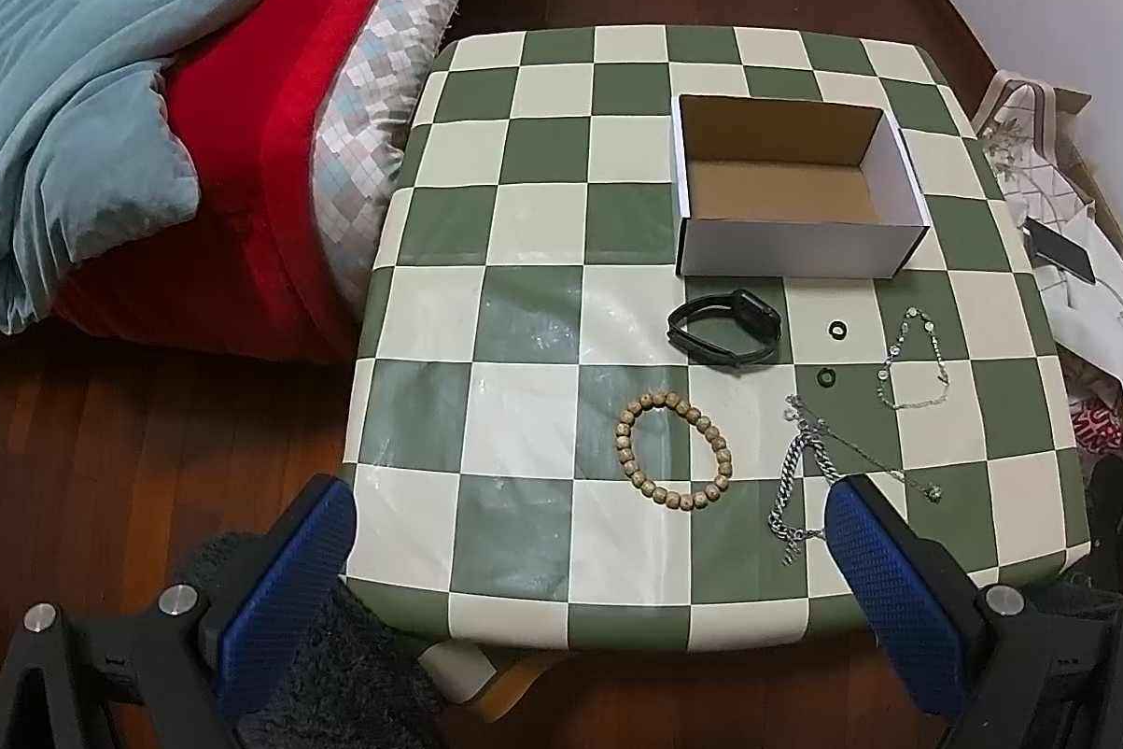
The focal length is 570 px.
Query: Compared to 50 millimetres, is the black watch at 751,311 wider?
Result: Yep
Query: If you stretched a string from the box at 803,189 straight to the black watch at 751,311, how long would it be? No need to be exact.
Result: 15 centimetres
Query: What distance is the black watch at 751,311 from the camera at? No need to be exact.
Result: 38 centimetres
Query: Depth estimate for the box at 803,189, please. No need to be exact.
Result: 46 centimetres
